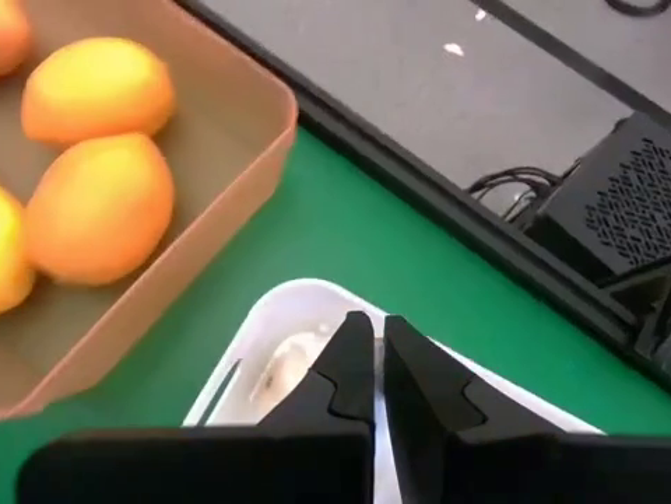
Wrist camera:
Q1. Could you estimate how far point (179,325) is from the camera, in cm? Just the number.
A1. 24.2

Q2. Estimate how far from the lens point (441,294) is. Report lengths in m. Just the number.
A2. 0.258

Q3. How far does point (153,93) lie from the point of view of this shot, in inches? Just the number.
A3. 9.1

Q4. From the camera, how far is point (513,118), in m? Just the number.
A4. 1.342

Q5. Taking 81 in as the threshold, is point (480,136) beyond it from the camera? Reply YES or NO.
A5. NO

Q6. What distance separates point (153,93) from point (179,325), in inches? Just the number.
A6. 4.7

